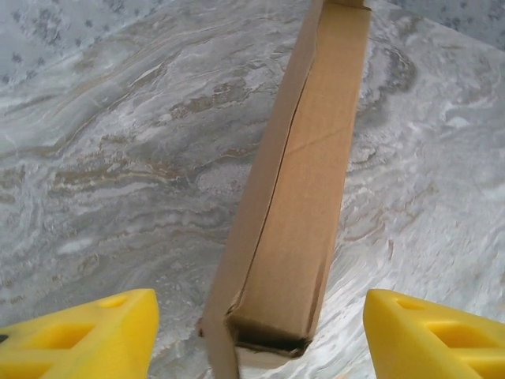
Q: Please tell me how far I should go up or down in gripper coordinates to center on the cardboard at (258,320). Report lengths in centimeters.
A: down 3.6
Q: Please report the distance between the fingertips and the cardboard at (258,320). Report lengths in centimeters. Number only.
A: 4.4
